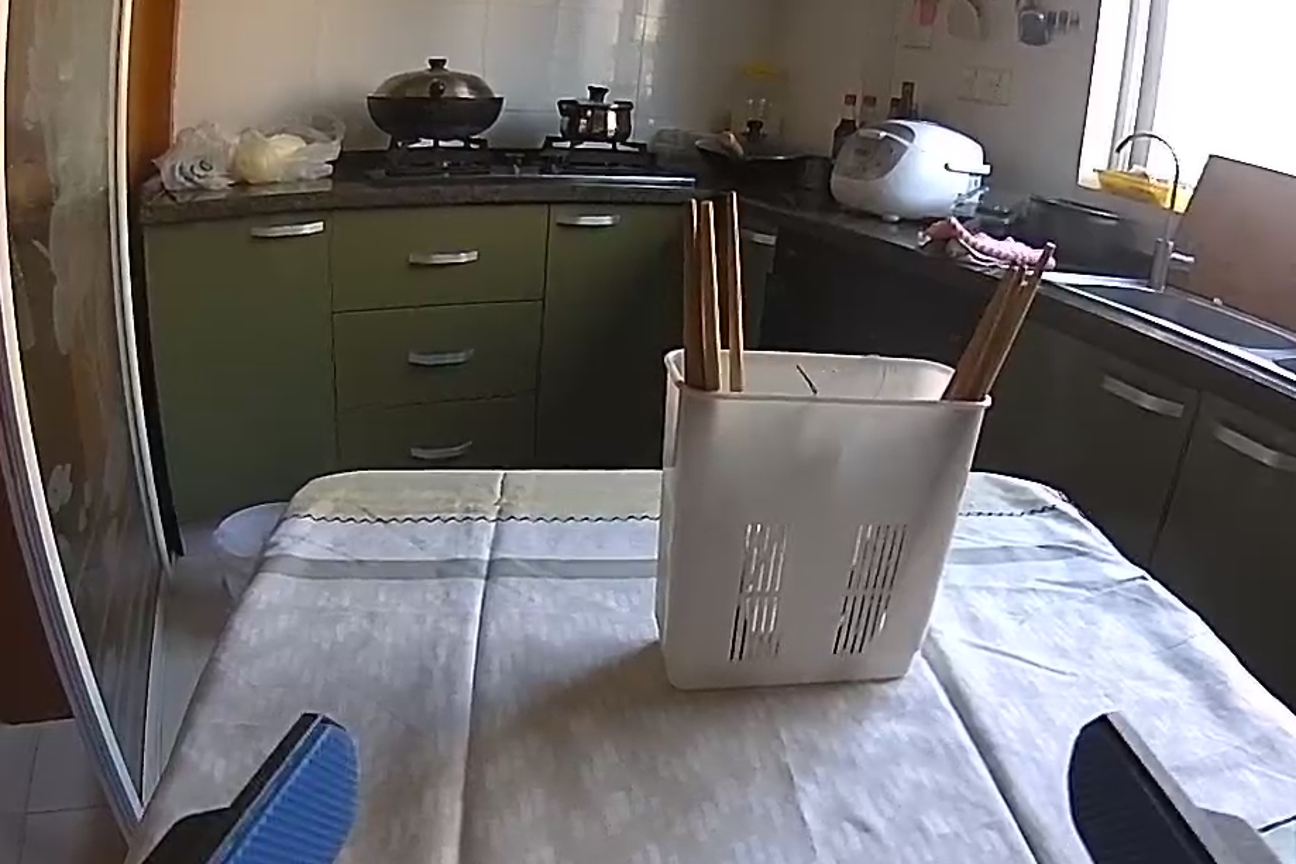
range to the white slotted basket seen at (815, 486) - 38.0 cm.
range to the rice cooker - 162.2 cm.
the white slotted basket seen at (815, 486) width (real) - 13.9 cm.
